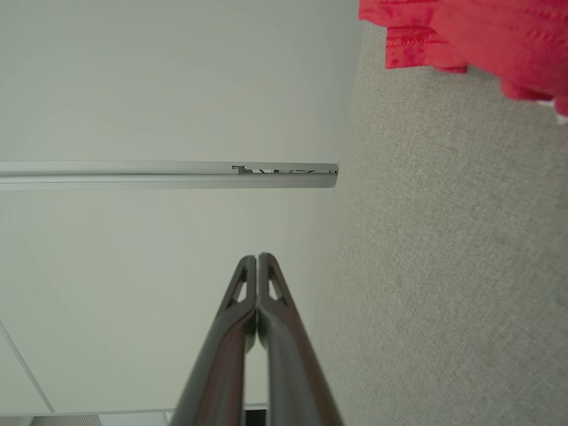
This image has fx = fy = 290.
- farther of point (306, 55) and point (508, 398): point (306, 55)
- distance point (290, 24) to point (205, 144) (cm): 20
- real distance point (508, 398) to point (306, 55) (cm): 44
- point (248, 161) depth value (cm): 48
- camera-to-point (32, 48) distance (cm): 38
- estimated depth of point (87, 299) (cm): 51
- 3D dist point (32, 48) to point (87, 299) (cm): 42
